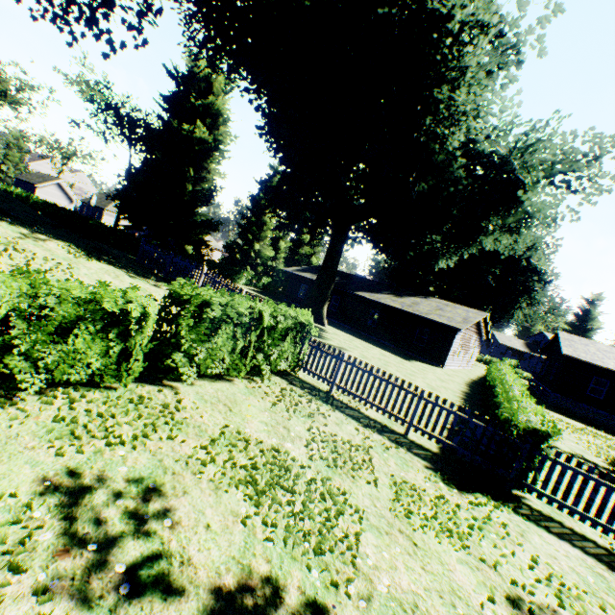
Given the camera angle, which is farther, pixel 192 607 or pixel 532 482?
pixel 532 482

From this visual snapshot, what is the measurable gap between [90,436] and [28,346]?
1.64 meters

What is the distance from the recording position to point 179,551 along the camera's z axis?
10.6 ft

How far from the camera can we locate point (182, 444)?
4.92 meters

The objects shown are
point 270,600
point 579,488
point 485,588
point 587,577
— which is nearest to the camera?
point 270,600

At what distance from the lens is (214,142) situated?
1471 inches

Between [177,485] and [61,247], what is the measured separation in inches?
398

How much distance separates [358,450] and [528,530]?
343 cm

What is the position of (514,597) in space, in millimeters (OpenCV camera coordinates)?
(2815, 3938, 4180)

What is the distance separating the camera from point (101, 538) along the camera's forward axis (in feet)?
10.1

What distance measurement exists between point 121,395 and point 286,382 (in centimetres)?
473

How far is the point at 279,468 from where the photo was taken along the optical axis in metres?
5.08

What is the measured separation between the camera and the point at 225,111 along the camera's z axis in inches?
1394

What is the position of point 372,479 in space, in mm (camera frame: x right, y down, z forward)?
(1202, 3197, 5699)

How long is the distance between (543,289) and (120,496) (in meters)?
47.0

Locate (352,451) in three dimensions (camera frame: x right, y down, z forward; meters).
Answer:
(0.96, 3.09, 6.61)

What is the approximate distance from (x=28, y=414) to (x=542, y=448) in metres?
9.84

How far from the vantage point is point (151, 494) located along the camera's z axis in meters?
3.80

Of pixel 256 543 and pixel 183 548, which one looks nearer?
pixel 183 548

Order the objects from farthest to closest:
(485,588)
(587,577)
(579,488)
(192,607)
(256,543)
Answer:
(579,488) > (587,577) > (485,588) > (256,543) > (192,607)

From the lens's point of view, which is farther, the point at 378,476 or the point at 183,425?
the point at 378,476

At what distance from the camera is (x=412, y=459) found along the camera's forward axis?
7191 millimetres

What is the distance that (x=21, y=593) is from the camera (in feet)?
8.05
